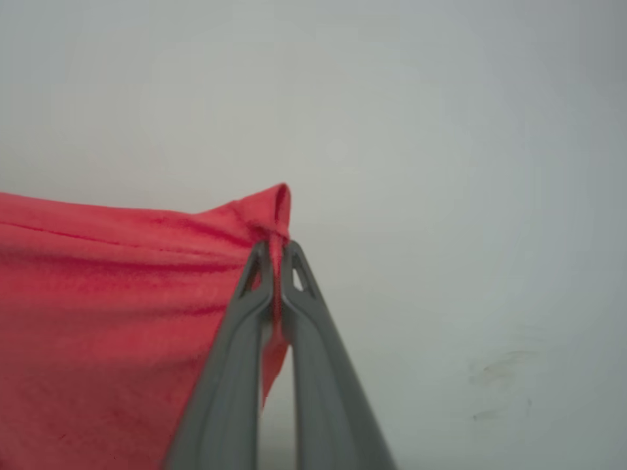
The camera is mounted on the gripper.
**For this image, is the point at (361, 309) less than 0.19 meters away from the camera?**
No

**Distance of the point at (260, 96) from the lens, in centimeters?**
31.3

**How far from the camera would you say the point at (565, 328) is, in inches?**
16.6

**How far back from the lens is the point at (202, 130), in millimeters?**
298

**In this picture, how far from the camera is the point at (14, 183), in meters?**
0.285

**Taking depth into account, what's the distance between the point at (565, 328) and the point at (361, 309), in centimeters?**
25.8

